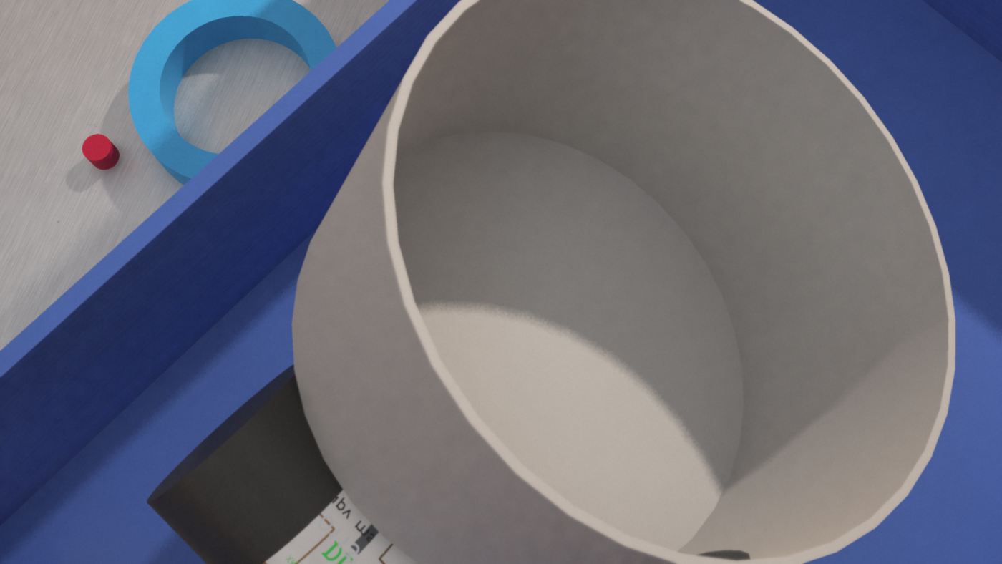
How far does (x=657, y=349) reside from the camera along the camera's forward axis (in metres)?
0.445

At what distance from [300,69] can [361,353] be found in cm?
29.6

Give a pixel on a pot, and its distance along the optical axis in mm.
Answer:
[625, 295], 448 mm

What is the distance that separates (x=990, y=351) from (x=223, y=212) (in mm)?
365

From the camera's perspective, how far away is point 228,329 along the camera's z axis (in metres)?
0.532

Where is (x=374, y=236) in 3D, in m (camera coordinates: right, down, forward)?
(-0.034, -0.012, 0.297)

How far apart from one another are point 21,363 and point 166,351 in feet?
0.333

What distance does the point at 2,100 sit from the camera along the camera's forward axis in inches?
22.41

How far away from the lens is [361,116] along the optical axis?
489mm

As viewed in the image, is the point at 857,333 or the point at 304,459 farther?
the point at 857,333

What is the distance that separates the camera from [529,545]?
311 mm

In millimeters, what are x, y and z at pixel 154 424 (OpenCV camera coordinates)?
(-166, 68, 520)

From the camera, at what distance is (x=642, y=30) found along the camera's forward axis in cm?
39.5

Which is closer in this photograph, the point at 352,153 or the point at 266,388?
the point at 266,388

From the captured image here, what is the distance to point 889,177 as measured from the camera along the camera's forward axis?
15.11 inches

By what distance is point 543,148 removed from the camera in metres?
0.459

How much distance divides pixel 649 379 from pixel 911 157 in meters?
0.214

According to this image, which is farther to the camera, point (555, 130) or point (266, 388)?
point (555, 130)
